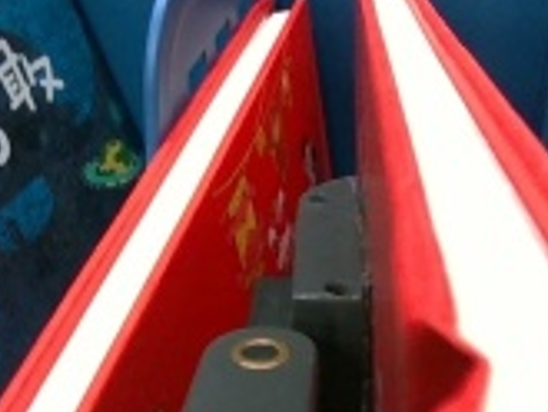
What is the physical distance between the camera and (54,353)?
89 mm

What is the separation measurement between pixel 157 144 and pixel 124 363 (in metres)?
0.056

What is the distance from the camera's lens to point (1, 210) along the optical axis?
0.622ft

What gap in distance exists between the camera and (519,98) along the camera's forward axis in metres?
0.205

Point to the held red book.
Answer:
(466, 157)

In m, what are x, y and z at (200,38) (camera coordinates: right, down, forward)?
(-0.015, -0.035, 0.152)

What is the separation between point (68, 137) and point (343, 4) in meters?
0.088

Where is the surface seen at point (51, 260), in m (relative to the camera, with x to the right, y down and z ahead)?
(-0.061, 0.015, 0.205)

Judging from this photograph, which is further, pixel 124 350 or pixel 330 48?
pixel 330 48

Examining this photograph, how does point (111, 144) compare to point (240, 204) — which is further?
point (111, 144)

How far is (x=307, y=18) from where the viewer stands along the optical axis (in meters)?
0.193

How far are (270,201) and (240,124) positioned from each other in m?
0.025

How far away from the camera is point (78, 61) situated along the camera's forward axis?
0.719 feet

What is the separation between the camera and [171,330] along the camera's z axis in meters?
0.102

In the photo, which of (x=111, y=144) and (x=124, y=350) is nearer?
(x=124, y=350)

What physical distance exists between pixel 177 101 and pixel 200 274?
0.044 metres

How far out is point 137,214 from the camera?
0.361ft

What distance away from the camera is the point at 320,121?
8.23 inches
